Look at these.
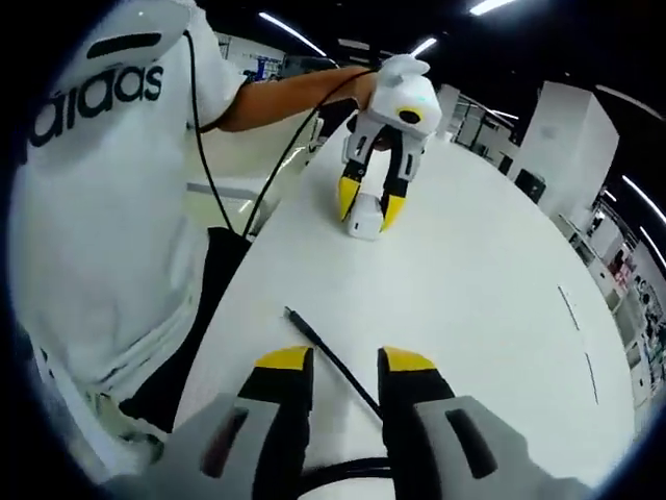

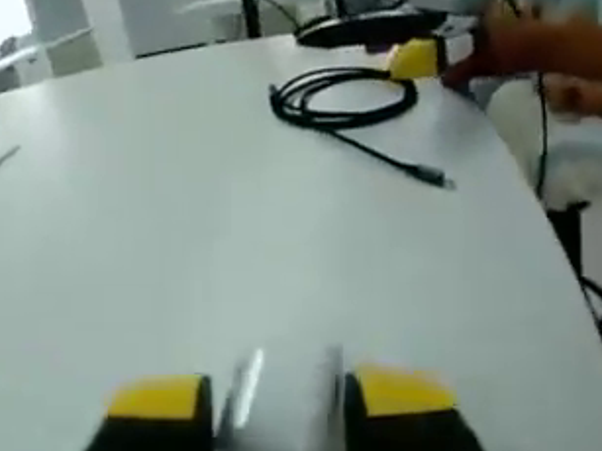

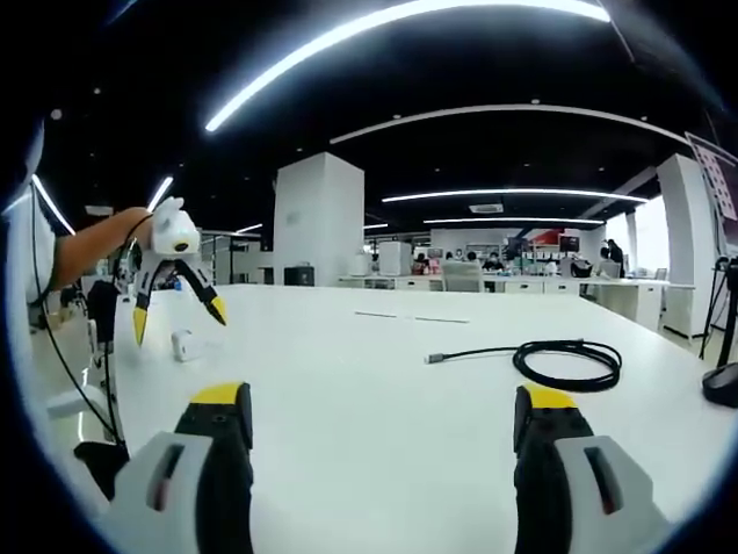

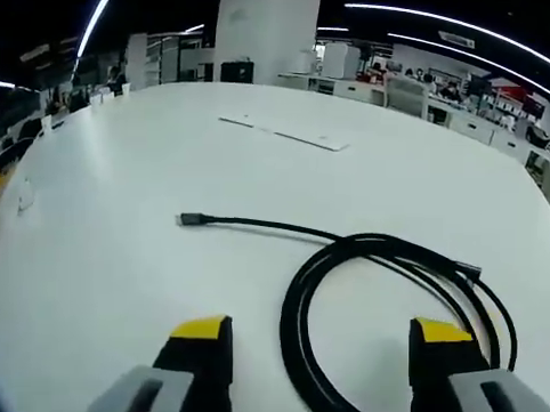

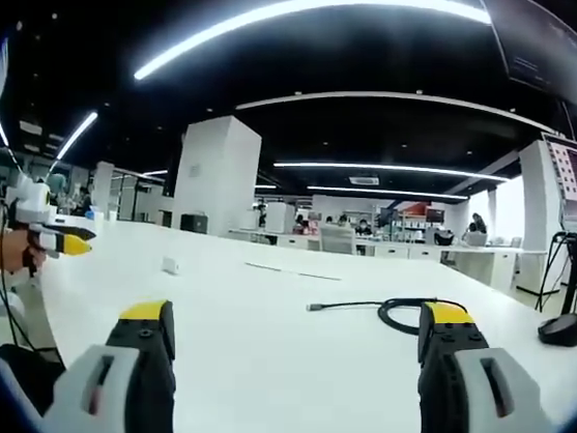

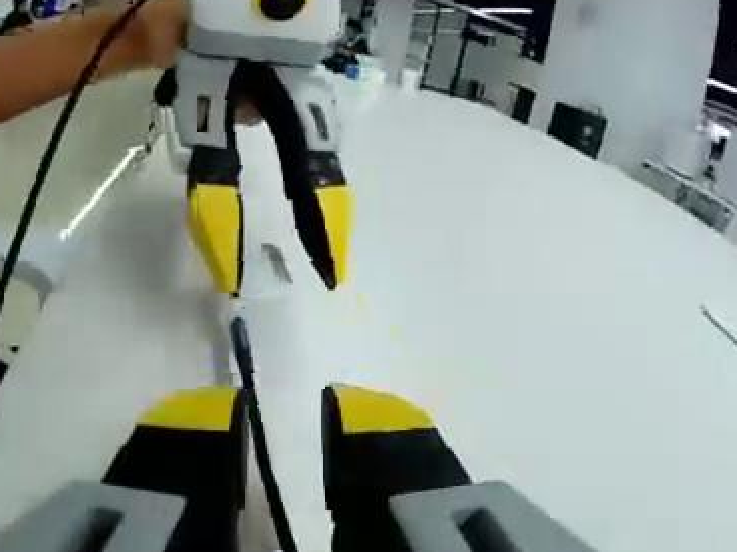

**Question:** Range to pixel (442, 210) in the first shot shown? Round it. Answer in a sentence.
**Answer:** Pixel (442, 210) in the first shot shown sits about 37 centimetres away.

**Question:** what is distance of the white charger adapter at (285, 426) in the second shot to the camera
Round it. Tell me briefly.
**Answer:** Maybe 11 centimetres.

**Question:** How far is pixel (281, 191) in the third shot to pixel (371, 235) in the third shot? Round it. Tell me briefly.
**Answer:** 256 centimetres or so.

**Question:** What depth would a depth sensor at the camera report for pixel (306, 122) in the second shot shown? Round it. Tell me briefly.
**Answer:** About 36 centimetres from the camera.

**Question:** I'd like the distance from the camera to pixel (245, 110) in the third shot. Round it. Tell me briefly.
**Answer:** 220 centimetres or so.

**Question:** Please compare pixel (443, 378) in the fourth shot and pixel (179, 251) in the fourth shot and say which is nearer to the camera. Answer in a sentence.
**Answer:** The nearer one is pixel (443, 378) in the fourth shot.

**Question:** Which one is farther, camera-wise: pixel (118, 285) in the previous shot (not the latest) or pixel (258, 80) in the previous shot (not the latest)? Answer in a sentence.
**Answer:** Pixel (258, 80) in the previous shot (not the latest) is the farther one.

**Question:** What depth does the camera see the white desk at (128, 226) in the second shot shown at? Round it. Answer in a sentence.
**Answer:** It's 27 centimetres away.

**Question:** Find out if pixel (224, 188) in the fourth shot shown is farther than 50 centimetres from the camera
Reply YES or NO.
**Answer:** NO

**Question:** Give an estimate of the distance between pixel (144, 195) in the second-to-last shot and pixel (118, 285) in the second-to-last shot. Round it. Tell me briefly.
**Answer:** roughly 616 centimetres

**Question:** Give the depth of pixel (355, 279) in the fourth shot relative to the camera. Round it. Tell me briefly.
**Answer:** About 16 centimetres from the camera.

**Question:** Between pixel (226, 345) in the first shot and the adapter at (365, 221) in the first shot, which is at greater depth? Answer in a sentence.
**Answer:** The adapter at (365, 221) in the first shot is the farther one.

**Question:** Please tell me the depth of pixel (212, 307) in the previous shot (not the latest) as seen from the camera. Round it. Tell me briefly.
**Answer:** Estimated at 30 centimetres.

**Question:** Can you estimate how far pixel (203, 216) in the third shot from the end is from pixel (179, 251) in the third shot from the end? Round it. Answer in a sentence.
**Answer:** The distance is about 4 centimetres.

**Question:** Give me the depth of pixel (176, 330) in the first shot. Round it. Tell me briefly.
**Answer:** Roughly 22 centimetres.

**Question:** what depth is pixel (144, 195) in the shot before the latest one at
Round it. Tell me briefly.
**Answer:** Approximately 514 centimetres.

